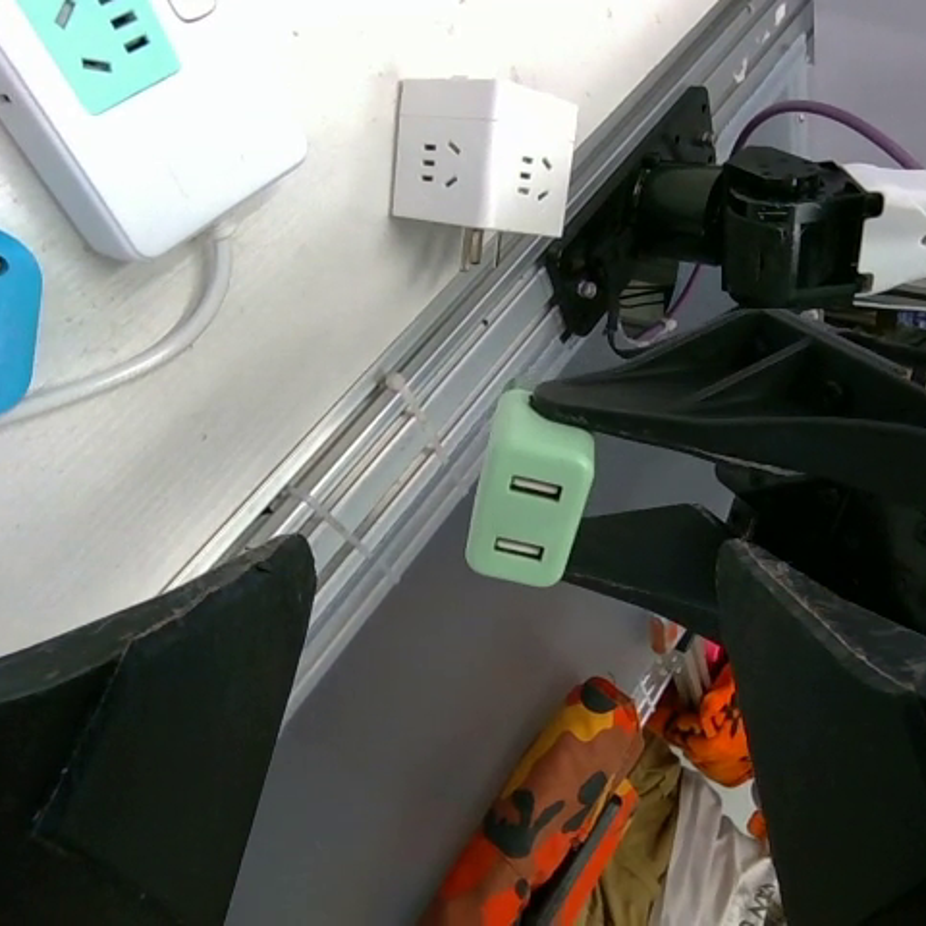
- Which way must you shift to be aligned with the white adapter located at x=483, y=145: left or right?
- Left.
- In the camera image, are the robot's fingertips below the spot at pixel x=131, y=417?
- Yes.
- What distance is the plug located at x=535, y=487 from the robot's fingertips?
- 3.8cm.
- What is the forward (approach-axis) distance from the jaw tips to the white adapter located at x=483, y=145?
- 21.7cm.
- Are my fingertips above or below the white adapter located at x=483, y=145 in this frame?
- Below.
